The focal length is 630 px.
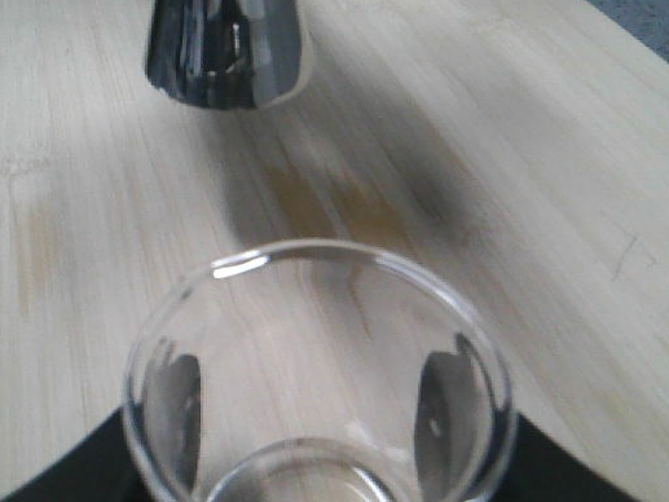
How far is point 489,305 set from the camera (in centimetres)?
16.8

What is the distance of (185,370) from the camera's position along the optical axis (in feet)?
0.344

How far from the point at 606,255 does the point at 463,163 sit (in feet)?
0.169

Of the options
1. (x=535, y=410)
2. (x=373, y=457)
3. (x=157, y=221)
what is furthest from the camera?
(x=157, y=221)

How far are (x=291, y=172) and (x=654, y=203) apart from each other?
109 millimetres

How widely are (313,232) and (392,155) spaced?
0.138 feet

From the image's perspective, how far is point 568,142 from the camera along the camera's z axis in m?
0.210

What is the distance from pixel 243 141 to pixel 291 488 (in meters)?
0.123

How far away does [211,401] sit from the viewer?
4.41 inches

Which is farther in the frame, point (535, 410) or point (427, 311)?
point (535, 410)

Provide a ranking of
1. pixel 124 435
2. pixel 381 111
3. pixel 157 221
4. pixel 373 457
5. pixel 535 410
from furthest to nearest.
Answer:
pixel 381 111 → pixel 157 221 → pixel 535 410 → pixel 373 457 → pixel 124 435

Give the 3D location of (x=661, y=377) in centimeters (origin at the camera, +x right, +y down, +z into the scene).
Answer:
(7.7, 2.9, 15.3)

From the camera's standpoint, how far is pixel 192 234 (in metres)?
0.185

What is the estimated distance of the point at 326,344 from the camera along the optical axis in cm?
12.5

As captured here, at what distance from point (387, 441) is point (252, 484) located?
27 millimetres

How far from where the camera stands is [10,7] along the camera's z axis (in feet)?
0.881

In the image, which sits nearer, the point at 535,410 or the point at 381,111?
the point at 535,410

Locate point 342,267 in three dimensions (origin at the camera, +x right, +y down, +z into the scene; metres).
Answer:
(0.001, 0.003, 0.107)

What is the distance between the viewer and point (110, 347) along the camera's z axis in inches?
6.26

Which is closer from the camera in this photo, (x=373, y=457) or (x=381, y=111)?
(x=373, y=457)

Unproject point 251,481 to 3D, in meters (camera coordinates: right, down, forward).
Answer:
(-0.016, 0.044, 0.124)

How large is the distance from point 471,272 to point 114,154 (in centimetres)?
12.1

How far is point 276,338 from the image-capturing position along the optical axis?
12.0 cm
